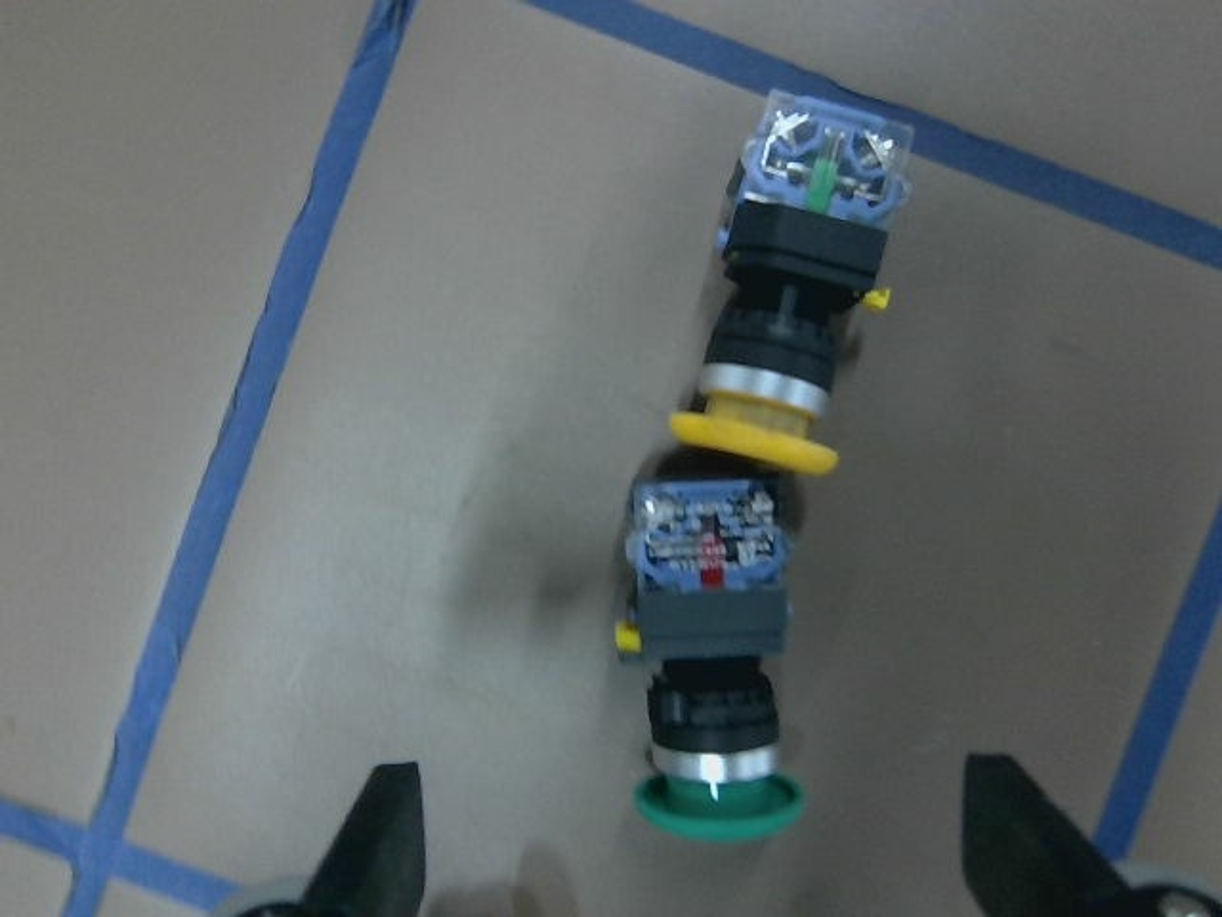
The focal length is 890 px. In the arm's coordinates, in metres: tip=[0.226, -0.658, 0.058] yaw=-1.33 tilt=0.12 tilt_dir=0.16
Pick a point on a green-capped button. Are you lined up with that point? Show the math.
Green-capped button: at (711, 736)
Going straight down, the gripper lands at: (673, 726)
Gap right in the picture ≈ 0.008 m
Gap up in the picture ≈ -0.002 m
Picture right, in the arm's axes = (cos(yaw), sin(yaw)) = (cos(-1.33), sin(-1.33)) = (0.238, -0.971)
Picture up, in the arm's axes = (-sin(yaw), cos(yaw)) = (0.971, 0.238)
Move = gap right * picture right + gap up * picture up = 0.008 * (0.238, -0.971) + (-0.002) * (0.971, 0.238) = (0.000, -0.008) m
Target = tip + move = (0.226, -0.658) + (0.000, -0.008) = (0.226, -0.666) m
Length of the move = sqrt(0.000^2 + (-0.008)^2) = 0.008 m
Lined up (within 0.02 m)? 0.008 < 0.02, so yes
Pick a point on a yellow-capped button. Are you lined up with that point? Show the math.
Yellow-capped button: at (783, 325)
Going straight down, the gripper lands at: (673, 726)
Gap right in the picture ≈ 0.024 m
Gap up in the picture ≈ 0.087 m
Picture right, in the arm's axes = (cos(yaw), sin(yaw)) = (cos(-1.33), sin(-1.33)) = (0.238, -0.971)
Picture up, in the arm's axes = (-sin(yaw), cos(yaw)) = (0.971, 0.238)
Move = gap right * picture right + gap up * picture up = 0.024 * (0.238, -0.971) + 0.087 * (0.971, 0.238) = (0.090, -0.003) m
Target = tip + move = (0.226, -0.658) + (0.090, -0.003) = (0.316, -0.661) m
Length of the move = sqrt(0.090^2 + (-0.003)^2) = 0.090 m
Lined up (within 0.02 m)? 0.090 >= 0.02, so no
